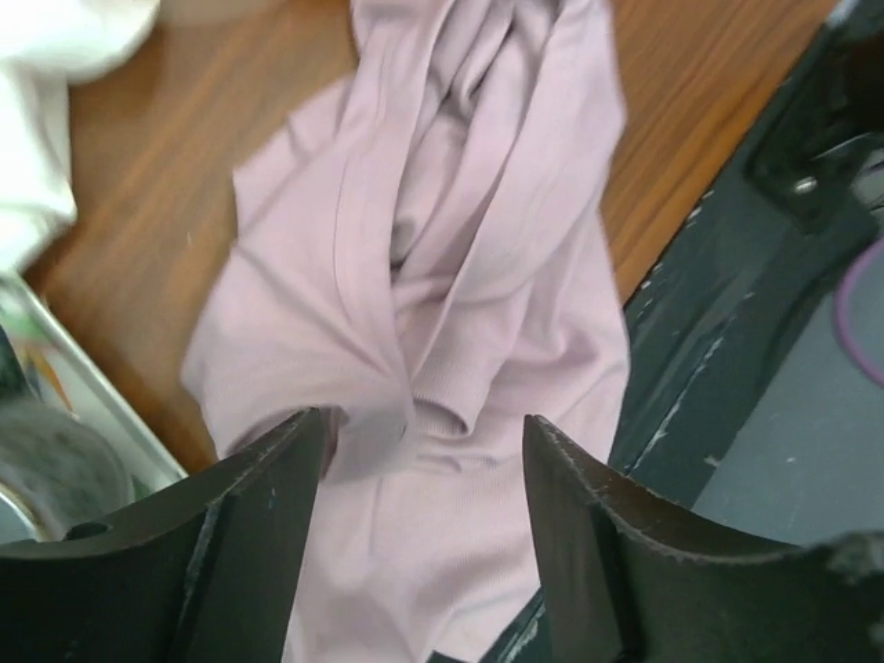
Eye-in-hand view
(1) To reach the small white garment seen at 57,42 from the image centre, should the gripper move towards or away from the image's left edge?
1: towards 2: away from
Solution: 1
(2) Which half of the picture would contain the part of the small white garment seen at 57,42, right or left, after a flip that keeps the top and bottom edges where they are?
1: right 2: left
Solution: 1
